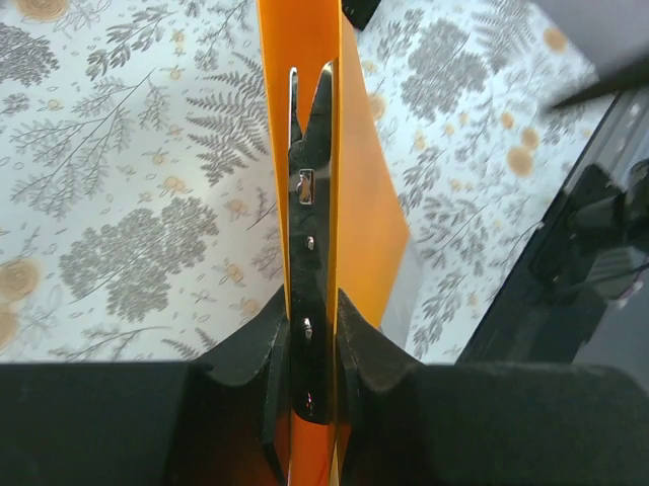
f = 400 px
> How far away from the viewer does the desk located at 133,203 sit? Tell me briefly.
Depth: 34.2 centimetres.
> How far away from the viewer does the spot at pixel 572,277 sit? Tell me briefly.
Depth: 47.3 centimetres.
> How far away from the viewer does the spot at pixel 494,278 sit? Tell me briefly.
Depth: 44.2 centimetres.
